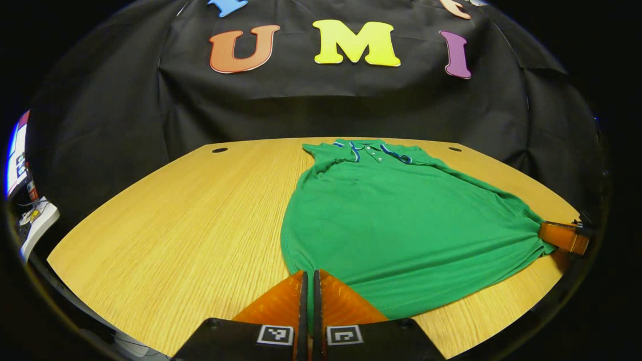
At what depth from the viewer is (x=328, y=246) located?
170 millimetres

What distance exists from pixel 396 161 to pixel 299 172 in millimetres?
211

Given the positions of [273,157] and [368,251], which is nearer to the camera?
[368,251]

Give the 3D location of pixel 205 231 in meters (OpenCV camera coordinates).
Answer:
(-0.140, 0.067, 0.182)

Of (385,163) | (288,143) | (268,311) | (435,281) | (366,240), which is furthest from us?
(288,143)

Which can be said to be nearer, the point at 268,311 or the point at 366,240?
the point at 268,311

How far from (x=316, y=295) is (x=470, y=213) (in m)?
0.250

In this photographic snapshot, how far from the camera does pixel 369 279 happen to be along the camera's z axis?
0.132 metres

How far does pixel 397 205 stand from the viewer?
230 mm

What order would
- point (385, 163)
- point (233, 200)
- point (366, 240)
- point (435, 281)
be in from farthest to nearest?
point (385, 163)
point (233, 200)
point (366, 240)
point (435, 281)

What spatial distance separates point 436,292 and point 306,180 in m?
0.253

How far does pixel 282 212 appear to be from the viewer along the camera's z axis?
224 millimetres

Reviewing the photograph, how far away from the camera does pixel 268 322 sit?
0.062 meters

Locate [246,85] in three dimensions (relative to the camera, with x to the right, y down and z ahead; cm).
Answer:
(-25.6, -38.5, 52.9)

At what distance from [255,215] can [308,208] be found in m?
0.069

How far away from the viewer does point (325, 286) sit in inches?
4.14

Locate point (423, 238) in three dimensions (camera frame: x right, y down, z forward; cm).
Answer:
(11.4, 7.0, 17.0)

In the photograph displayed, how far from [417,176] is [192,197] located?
1.303ft

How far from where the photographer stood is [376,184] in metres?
0.284

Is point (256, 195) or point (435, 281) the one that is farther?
point (256, 195)

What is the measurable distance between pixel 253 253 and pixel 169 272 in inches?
3.93

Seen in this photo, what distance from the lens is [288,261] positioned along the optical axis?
151 millimetres

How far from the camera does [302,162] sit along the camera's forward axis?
0.381 m
